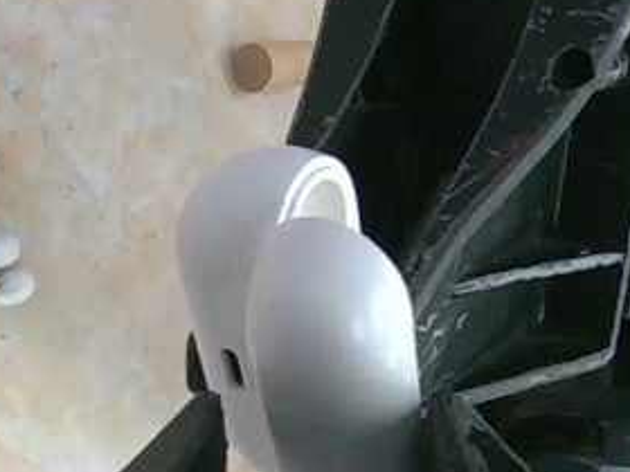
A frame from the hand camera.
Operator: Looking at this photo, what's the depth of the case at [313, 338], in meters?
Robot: around 0.13 meters
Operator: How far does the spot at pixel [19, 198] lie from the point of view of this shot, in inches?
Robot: around 15 inches
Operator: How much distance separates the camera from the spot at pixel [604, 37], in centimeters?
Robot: around 18 centimeters
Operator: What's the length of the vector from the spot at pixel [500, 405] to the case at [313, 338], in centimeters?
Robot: around 37 centimeters
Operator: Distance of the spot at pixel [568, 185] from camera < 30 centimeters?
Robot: yes
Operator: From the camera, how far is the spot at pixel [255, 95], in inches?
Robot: around 20 inches
